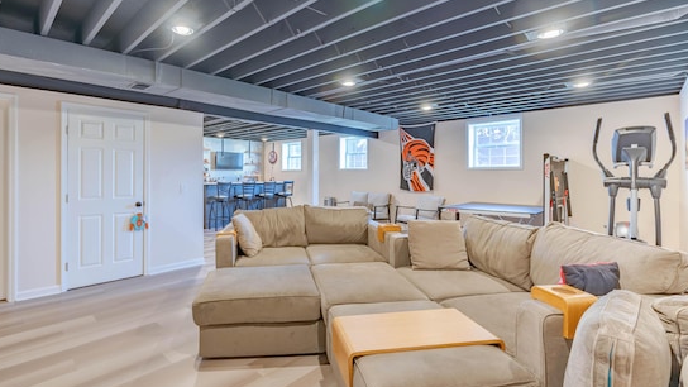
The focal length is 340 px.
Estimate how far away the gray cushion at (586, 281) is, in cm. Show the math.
Opposite edges: (560, 282), (619, 278)
Physical span: about 29.0 cm
Apparent span = sqrt((619 - 560)^2 + (282 - 278)^2) = 59 px
Depth = focal length * physical span / apparent span = 340 * 29.0 / 59 = 167.1 cm
